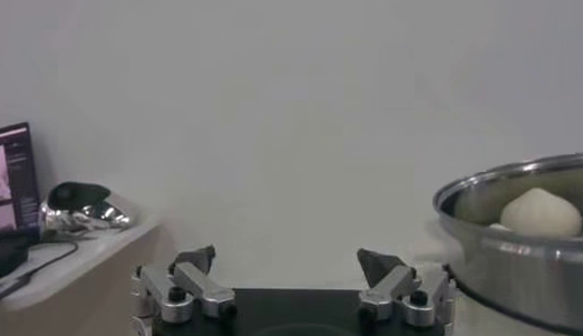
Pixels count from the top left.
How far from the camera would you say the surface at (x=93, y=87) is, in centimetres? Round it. Approximately 74cm.
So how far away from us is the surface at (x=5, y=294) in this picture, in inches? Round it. Approximately 16in.
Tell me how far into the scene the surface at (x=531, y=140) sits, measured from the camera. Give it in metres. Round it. Approximately 0.67m.
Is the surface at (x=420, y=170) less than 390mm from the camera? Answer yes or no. No.
